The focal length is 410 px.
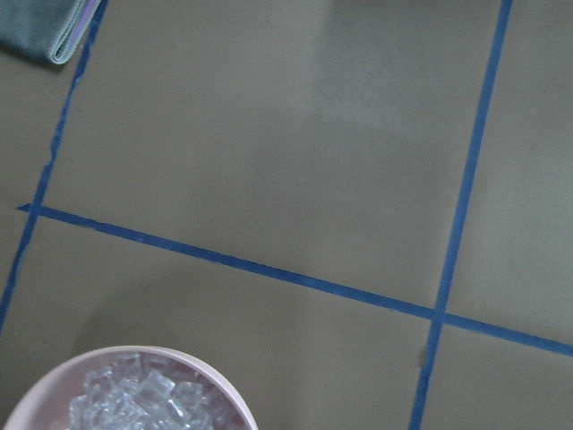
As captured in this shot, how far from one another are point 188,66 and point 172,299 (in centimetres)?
23.6

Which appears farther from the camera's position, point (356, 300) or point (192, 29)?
point (192, 29)

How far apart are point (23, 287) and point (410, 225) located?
383 mm

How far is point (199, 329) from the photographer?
0.39 meters

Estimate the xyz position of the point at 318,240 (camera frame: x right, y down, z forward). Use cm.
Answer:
(2.9, 2.6, 39.7)

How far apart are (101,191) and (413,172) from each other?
308 millimetres

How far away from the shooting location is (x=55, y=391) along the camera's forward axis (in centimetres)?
30.3

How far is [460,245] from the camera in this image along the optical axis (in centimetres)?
38.8

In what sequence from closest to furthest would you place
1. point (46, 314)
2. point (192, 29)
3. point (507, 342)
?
point (507, 342) < point (46, 314) < point (192, 29)

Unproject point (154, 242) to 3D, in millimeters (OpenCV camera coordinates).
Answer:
(-130, 28, 406)

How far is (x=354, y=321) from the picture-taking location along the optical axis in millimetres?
385

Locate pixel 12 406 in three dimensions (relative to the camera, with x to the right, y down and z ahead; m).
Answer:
(-0.263, 0.184, 0.394)

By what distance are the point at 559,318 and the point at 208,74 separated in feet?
1.34

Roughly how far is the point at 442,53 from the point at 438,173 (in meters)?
0.12

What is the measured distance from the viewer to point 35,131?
16.82 inches

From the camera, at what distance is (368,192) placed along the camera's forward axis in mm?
399

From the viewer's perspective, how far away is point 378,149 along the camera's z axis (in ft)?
1.32

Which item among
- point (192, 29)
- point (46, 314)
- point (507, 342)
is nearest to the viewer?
point (507, 342)

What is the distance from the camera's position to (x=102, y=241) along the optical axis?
1.342 feet

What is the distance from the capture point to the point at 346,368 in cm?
38.1

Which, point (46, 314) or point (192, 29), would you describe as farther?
point (192, 29)

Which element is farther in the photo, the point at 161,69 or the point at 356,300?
the point at 161,69

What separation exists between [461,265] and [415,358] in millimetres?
96
